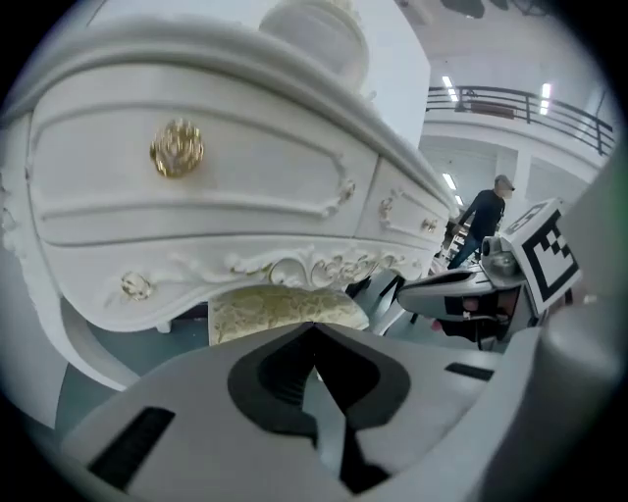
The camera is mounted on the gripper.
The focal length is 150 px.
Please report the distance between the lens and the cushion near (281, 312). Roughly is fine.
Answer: 29 centimetres
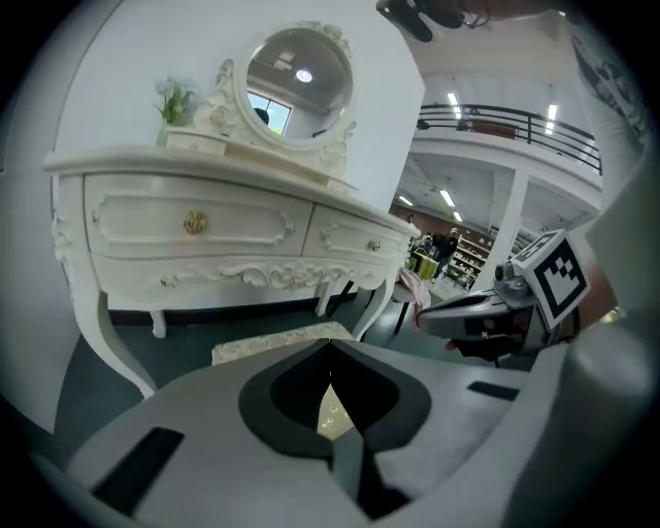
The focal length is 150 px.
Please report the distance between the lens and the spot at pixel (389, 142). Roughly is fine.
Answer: 82 centimetres
